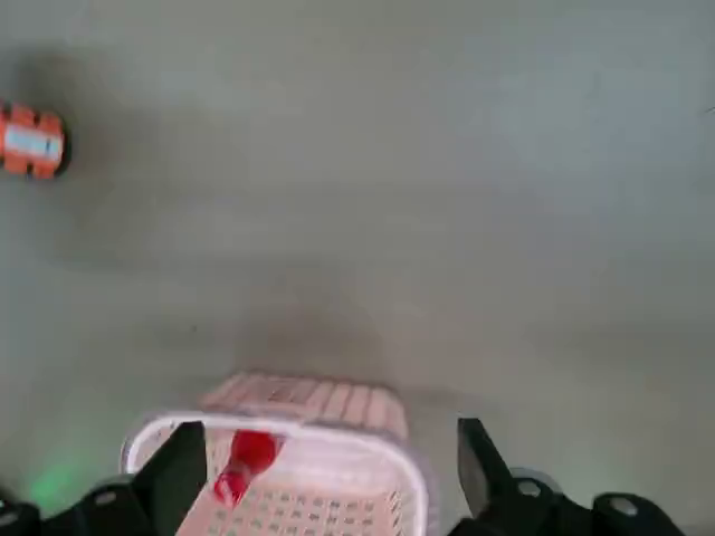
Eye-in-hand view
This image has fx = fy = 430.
- deeper of the surface at <189, 184> and the surface at <640, 109>: surface at <189, 184>
- the surface at <694, 203> depth from viewpoint (inches): 18.3
- range to the surface at <666, 439> (inches): 20.5
